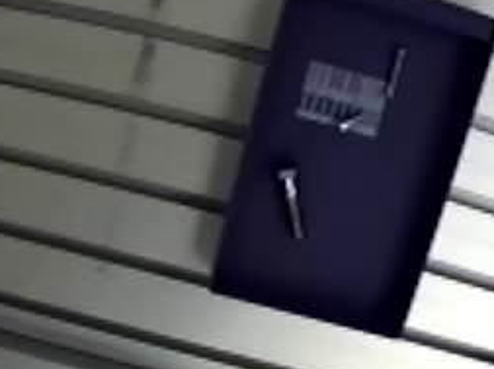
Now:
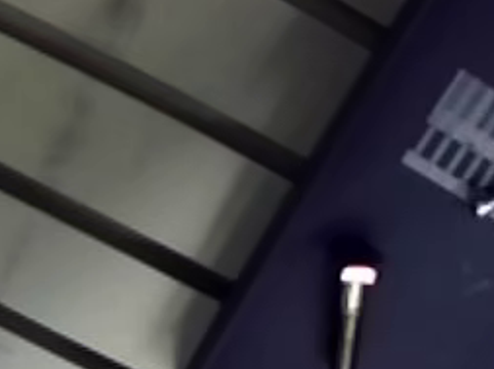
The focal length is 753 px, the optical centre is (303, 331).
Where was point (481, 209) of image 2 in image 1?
[342, 127]
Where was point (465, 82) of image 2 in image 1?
[316, 66]
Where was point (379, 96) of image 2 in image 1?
[275, 86]
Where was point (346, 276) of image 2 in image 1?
[281, 176]
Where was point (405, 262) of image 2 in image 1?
[316, 168]
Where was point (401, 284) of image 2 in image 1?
[317, 180]
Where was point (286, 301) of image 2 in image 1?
[259, 205]
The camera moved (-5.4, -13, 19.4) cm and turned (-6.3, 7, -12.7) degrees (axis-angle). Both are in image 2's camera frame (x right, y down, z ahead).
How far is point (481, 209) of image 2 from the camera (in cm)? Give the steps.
Match in image 1: (342, 127)
Lens distortion: too large to triangulate
Depth by eye ≈ 23.2 cm
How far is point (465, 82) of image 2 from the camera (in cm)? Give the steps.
Match in image 1: (316, 66)
Lens distortion: too large to triangulate
Depth by eye ≈ 22.0 cm
